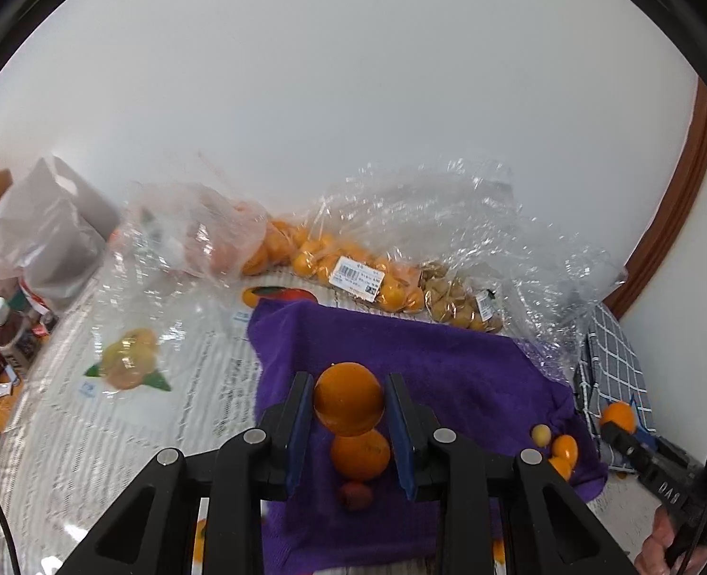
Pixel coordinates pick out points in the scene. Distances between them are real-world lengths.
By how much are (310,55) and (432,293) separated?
338mm

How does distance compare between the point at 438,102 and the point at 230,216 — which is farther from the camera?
the point at 438,102

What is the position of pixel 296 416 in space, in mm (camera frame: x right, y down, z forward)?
(-18, 41, 85)

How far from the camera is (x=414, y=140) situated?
341 mm

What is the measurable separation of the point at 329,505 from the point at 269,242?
292 millimetres

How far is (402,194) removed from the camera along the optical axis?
364 mm

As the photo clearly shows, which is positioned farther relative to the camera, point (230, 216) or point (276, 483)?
point (230, 216)

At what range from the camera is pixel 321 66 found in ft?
0.904

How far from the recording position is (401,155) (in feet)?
1.155

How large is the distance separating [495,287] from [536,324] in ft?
0.256

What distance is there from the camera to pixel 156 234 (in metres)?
0.234

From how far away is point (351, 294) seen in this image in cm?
33.7

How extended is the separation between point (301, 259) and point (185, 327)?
0.514ft

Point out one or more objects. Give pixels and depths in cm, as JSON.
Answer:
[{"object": "white fruit-printed cloth", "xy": [116, 433], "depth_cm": 14.1}, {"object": "purple terry towel", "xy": [448, 371], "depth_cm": 28.7}]

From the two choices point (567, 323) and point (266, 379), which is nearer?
point (266, 379)

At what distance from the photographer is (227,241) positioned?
0.277 m

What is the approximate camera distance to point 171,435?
0.528 ft

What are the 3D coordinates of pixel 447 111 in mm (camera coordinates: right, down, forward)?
(121, -229, 315)
